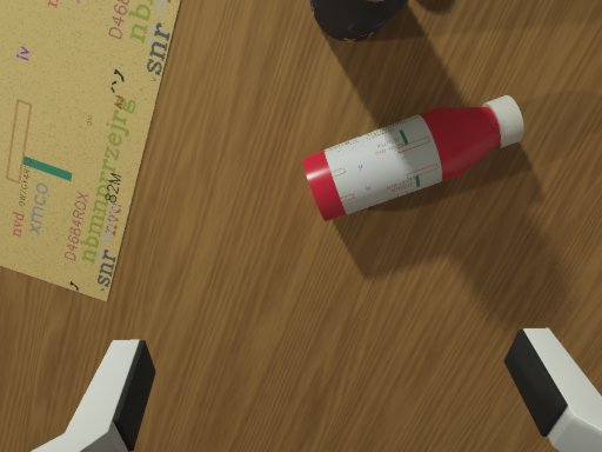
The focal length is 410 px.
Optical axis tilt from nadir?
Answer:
around 18 degrees
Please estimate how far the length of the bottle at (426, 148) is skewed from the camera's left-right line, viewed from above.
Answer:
around 21 degrees
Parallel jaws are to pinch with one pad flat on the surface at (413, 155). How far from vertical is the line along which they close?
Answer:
around 10 degrees
